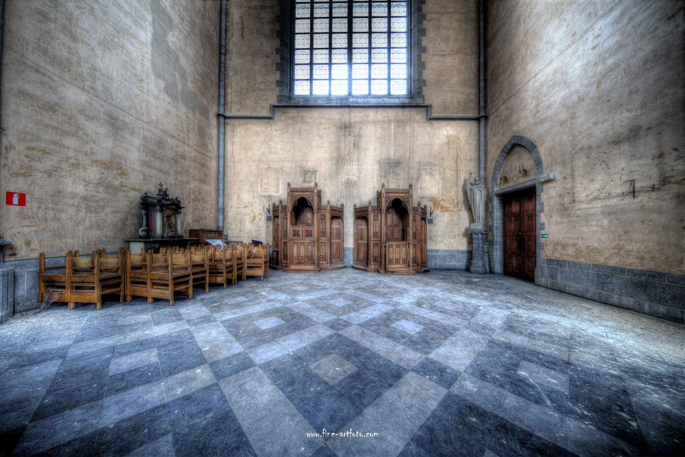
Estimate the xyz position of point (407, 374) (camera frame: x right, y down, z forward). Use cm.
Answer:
(68, 153, 234)

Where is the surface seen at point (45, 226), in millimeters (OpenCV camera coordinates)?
(-5941, -41, 4461)

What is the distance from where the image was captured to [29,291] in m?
4.11

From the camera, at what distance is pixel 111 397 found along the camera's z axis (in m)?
1.96

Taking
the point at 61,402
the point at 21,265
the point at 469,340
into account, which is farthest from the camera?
the point at 21,265

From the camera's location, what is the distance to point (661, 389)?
2.18 m

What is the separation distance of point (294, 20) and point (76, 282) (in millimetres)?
13600

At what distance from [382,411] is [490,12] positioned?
46.3ft

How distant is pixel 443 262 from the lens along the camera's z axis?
31.6 ft

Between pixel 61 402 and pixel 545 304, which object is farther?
pixel 545 304

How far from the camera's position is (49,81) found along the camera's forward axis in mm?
4547

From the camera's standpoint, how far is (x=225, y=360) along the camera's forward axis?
253cm

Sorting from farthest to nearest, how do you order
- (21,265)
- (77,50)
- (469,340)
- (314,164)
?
(314,164)
(77,50)
(21,265)
(469,340)

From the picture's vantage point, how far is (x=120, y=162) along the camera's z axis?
19.5ft

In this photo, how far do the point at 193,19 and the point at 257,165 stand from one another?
19.1 ft

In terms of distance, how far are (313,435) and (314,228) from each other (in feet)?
23.8

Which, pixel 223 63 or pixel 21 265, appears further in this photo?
pixel 223 63

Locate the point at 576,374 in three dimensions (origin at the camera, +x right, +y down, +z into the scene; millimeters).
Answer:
(2507, 1564, 2385)

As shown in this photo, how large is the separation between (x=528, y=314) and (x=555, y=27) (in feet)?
26.0

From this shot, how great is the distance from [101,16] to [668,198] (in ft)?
42.3

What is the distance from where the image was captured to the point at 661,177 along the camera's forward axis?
419cm

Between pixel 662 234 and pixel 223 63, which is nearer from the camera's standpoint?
pixel 662 234

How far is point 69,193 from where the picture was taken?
15.9 feet
